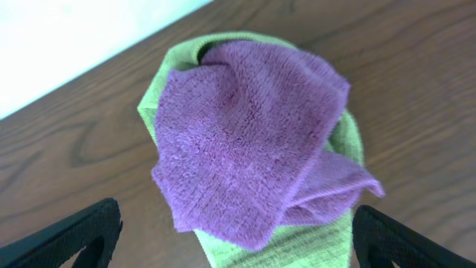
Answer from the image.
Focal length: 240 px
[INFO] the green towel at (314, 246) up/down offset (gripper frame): 3.5 inches down
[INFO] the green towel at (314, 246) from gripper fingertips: 4.9 inches
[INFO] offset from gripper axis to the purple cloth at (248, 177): 0.4 inches to the right, then 1.3 inches down
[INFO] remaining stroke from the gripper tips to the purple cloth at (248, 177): 3.1 inches
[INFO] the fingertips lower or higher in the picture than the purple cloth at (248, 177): lower
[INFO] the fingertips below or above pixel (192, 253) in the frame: above
